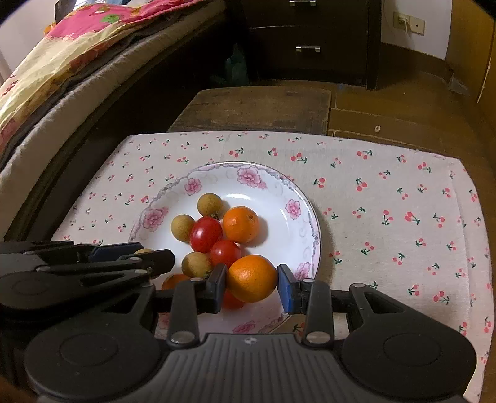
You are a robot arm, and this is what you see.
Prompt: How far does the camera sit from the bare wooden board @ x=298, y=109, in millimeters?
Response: 349 mm

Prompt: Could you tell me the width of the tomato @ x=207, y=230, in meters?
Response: 0.028 m

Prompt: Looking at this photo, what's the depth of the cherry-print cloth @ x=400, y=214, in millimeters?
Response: 208 mm

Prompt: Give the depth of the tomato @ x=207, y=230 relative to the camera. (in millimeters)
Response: 215 mm

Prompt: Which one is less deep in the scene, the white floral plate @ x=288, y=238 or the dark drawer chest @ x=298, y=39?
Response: the white floral plate

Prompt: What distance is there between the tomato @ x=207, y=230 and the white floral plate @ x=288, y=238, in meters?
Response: 0.076 m

